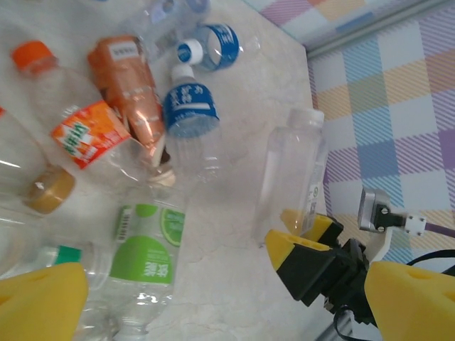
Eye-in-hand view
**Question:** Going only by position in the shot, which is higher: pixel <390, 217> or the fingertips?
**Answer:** Pixel <390, 217>.

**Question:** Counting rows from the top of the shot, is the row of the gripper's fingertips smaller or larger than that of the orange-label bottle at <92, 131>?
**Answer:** Larger.

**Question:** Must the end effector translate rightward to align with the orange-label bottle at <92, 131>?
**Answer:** No.

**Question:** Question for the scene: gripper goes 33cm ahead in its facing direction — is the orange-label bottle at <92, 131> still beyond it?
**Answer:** No.

